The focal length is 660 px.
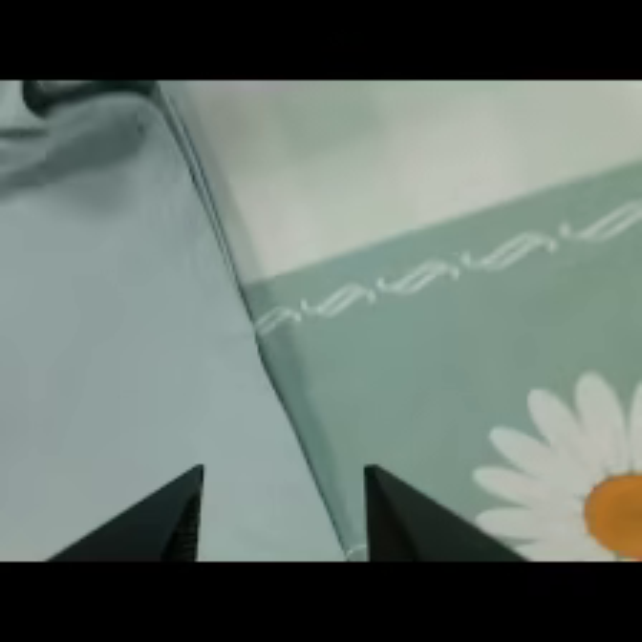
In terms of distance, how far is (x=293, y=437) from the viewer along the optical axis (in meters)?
0.32

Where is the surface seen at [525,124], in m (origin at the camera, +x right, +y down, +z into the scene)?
(0.090, -0.084, 0.239)

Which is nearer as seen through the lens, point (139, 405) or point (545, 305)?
point (545, 305)

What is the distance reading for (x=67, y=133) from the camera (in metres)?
0.32

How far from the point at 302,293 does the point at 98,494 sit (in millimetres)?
181

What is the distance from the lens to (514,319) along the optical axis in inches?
10.19

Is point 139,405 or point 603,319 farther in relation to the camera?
point 139,405

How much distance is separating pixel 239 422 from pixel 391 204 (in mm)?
130

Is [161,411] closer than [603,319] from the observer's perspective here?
No

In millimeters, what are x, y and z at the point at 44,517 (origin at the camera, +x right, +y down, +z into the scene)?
(-145, 100, 407)

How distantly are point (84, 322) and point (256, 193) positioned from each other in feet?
0.41

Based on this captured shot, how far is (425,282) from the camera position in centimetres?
26.9

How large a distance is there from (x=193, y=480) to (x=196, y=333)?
0.500 ft

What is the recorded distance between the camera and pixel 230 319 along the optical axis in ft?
1.03

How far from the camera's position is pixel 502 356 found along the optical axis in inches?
10.41

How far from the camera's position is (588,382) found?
0.25 m

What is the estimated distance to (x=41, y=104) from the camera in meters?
0.32

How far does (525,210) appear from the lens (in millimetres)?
247

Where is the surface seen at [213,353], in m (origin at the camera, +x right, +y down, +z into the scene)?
(-0.032, -0.001, 0.322)

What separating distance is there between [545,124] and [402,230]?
64 millimetres

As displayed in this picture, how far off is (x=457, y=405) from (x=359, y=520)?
7.8 cm
